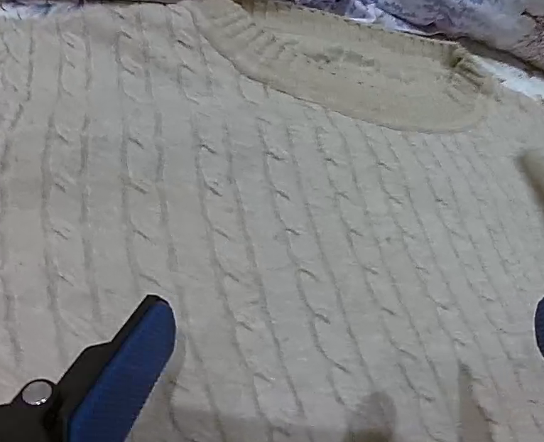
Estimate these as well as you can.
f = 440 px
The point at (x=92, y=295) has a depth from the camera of 13 cm.
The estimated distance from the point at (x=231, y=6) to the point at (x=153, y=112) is 9 cm.
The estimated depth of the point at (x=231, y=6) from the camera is 22 cm.
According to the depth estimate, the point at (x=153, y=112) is 17 cm from the camera.
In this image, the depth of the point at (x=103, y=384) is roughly 8 cm.
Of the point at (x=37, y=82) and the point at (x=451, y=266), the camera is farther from the point at (x=451, y=266).
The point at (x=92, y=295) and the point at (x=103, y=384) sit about 5 cm from each other.
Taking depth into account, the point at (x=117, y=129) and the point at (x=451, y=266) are 15 cm apart.
